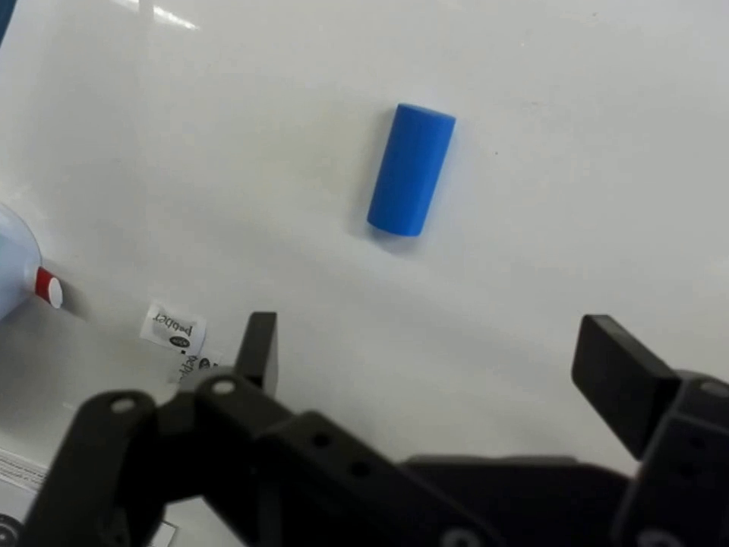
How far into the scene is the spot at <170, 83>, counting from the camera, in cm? 28.5 cm
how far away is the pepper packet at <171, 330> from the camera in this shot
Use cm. 33.8 cm
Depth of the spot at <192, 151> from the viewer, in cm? 29.7 cm
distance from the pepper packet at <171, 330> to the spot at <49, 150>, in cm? 12.5 cm
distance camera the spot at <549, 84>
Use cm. 28.1 cm
